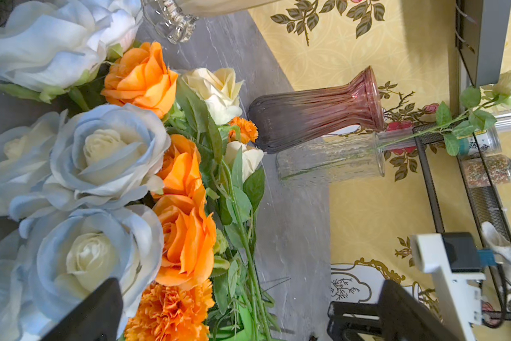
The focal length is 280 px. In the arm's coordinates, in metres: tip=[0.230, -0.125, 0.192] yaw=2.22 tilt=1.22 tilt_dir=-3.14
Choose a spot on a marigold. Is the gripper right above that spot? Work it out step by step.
Marigold: pixel (166, 330)
Going straight down, the gripper lands at: (61, 279)
Gap right in the image ≈ 0.089 m
Gap up in the image ≈ -0.038 m
Image right, in the arm's axes = (cos(yaw), sin(yaw)) = (cos(2.22), sin(2.22)) = (-0.605, 0.797)
Image up, in the arm's axes = (-sin(yaw), cos(yaw)) = (-0.797, -0.605)
Move = gap right * image right + gap up * image up = 0.089 * (-0.605, 0.797) + (-0.038) * (-0.797, -0.605) = (-0.024, 0.094) m
Goal = tip + move = (0.230, -0.125) + (-0.024, 0.094) = (0.206, -0.031) m
Distance to move = sqrt((-0.024)^2 + 0.094^2) = 0.097 m
Lined up (within 0.02 m)? 0.097 >= 0.02, so no
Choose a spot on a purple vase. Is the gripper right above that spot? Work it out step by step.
Purple vase: pixel (295, 117)
Going straight down, the gripper lands at: (61, 279)
Gap right in the image ≈ 0.321 m
Gap up in the image ≈ 0.215 m
Image right, in the arm's axes = (cos(yaw), sin(yaw)) = (cos(2.22), sin(2.22)) = (-0.605, 0.797)
Image up, in the arm's axes = (-sin(yaw), cos(yaw)) = (-0.797, -0.605)
Move = gap right * image right + gap up * image up = 0.321 * (-0.605, 0.797) + 0.215 * (-0.797, -0.605) = (-0.366, 0.126) m
Goal = tip + move = (0.230, -0.125) + (-0.366, 0.126) = (-0.136, 0.001) m
Distance to move = sqrt((-0.366)^2 + 0.126^2) = 0.387 m
Lined up (within 0.02 m)? 0.387 >= 0.02, so no
